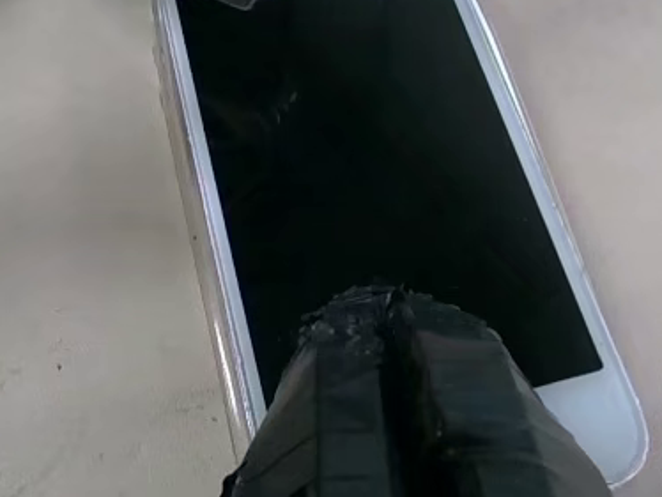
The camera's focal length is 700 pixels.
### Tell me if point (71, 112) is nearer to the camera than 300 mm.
Yes.

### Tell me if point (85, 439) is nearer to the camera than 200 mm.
Yes.

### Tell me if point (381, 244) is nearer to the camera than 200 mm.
Yes.

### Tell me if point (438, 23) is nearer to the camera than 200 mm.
Yes.

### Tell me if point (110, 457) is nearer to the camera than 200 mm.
Yes.

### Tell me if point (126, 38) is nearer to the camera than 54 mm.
No.

